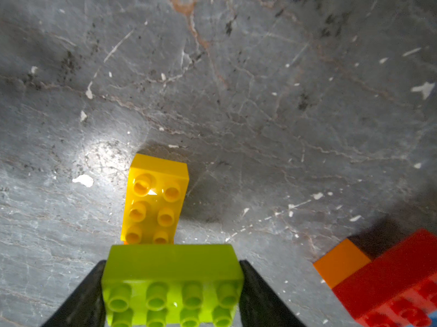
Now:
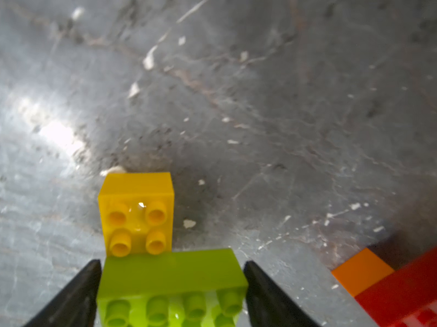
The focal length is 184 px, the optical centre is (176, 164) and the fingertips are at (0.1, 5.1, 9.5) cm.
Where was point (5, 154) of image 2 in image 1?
[5, 172]
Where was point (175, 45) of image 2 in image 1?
[106, 78]
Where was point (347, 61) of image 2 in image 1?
[259, 65]
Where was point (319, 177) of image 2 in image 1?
[267, 170]
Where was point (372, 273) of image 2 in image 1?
[350, 263]
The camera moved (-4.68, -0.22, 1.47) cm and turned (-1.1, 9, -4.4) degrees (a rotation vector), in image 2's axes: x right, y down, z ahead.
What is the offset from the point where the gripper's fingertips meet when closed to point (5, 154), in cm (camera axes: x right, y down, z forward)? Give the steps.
Same point in image 1: (5, 172)
Lens distortion: small
Without the rotation = (5, 172) rotated by (1.1, -9, 4.4) degrees = (-59, 153)
Disparity in x = -59 - 5 = -64 px
Pixels from centre = -59 - 176 = -235 px
Depth = (focal length * move right - pixels from centre * move ahead) / disparity = (184 * (-4.68) - (-235) * 1.47) / (-64) = (-861.12 - (-345.45)) / (-64) = -515.67 / (-64) = 8.1 cm
Right of the camera = (x - centre x) * depth / focal length = (5 - 176) * 8.1 / 184 = -7.5 cm
Down from the camera = (y - centre y) * depth / focal length = (154 - 164) * 8.1 / 184 = -0.4 cm
From the fingertips = (right, down, depth) - fingertips = (-7.5, -0.4, 8.1) - (0.1, 5.1, 9.5) = (-7.6, -5.5, -1.4) cm
Between the fingers? no
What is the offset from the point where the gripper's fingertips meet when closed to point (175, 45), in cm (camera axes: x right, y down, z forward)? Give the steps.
Same point in image 1: (106, 78)
Lens distortion: small
Without the rotation = (106, 78) rotated by (1.1, -9, 4.4) degrees = (77, 60)
Disparity in x = 77 - 175 = -98 px
Pixels from centre = 77 - 176 = -99 px
Depth = (focal length * move right - pixels from centre * move ahead) / disparity = (184 * (-4.68) - (-99) * 1.47) / (-98) = (-861.12 - (-145.53)) / (-98) = -715.59 / (-98) = 7.3 cm
Right of the camera ≈ 0.0 cm
Down from the camera ≈ -4.4 cm
From the fingertips = (right, down, depth) - fingertips = (0.0, -4.4, 7.3) - (0.1, 5.1, 9.5) = (-0.1, -9.5, -2.2) cm
Between the fingers? no
